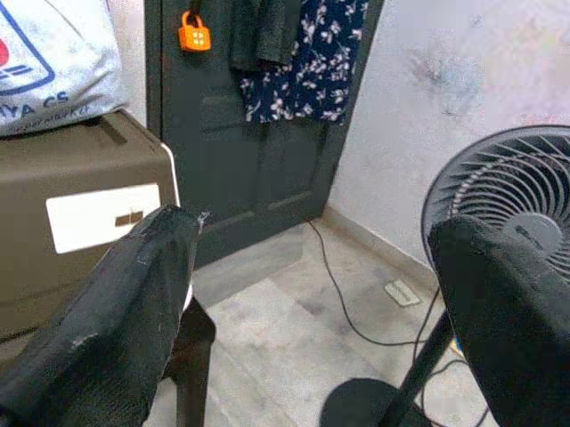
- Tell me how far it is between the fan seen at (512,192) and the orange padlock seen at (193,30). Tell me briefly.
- Estimated: 70.3 centimeters.
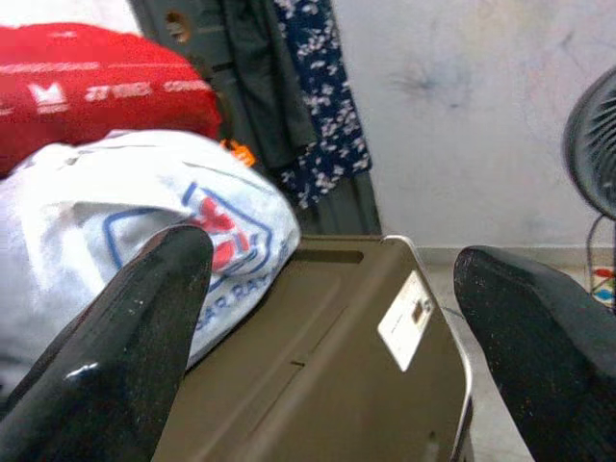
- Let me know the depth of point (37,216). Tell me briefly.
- The camera is 30.3 centimeters from point (37,216).
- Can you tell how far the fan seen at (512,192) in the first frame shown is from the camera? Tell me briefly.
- Roughly 45.4 centimeters from the viewpoint.
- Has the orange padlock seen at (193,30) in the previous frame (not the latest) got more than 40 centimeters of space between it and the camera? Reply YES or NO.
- YES
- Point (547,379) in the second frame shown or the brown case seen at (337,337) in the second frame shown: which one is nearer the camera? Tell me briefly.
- Point (547,379) in the second frame shown is in front.
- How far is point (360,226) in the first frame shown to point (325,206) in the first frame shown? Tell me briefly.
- 18.2 centimeters or so.
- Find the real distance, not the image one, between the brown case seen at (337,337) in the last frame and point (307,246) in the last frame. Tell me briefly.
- I get 17.4 centimeters.
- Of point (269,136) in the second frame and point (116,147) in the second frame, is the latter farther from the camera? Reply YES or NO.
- NO
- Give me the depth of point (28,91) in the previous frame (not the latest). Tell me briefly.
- Looks like 35.5 centimeters.
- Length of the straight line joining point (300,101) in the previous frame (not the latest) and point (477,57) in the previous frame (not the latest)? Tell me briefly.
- It comes to 54.3 centimeters.
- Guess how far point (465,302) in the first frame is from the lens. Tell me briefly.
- 8.4 centimeters or so.
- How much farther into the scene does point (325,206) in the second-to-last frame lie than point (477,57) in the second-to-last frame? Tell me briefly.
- Point (325,206) in the second-to-last frame sits 49.3 centimeters further back.
